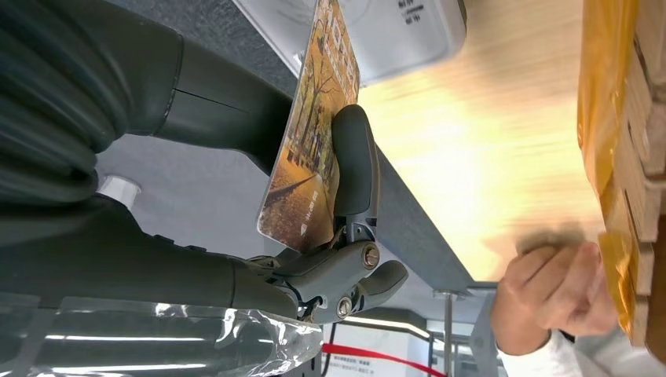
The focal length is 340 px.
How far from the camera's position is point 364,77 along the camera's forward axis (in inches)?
6.77

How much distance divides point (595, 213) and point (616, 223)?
0.745 ft

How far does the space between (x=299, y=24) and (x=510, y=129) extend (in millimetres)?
162

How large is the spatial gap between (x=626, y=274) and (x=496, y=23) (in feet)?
0.415

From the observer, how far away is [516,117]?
0.221 metres

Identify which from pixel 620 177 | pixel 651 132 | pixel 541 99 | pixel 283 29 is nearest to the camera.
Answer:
pixel 651 132

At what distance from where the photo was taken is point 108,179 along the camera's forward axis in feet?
7.950

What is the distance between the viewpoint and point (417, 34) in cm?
14.5

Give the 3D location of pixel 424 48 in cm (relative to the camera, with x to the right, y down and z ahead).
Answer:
(4.1, -6.5, 15.1)

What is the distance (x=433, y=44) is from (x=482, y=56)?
2.16 inches

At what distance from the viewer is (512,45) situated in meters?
0.177

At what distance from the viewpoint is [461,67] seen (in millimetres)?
195

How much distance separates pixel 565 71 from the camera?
0.185 m

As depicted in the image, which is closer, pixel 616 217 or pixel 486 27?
pixel 616 217

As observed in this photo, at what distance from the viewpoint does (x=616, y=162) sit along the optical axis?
116mm

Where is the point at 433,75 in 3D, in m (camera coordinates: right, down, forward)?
(0.061, -0.071, 0.203)

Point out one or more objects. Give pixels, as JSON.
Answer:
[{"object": "ID card", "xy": [310, 133]}]

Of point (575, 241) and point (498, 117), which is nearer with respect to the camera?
point (498, 117)
